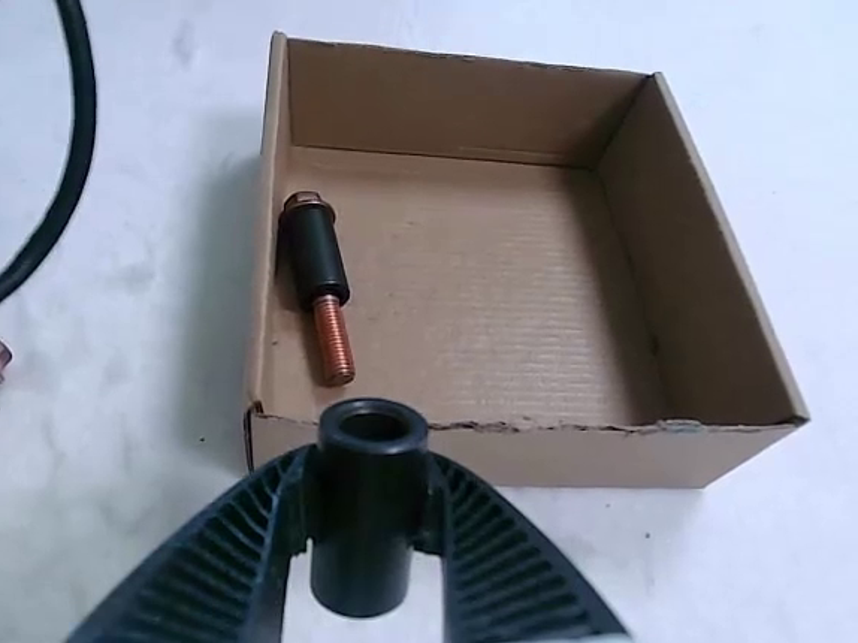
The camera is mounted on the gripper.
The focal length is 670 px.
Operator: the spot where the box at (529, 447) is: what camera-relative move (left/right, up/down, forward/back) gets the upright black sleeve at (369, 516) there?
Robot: 4.4 centimetres to the right, then 0.4 centimetres up, then 7.1 centimetres forward.
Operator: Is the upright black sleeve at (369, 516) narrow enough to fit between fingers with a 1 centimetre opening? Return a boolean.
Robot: False
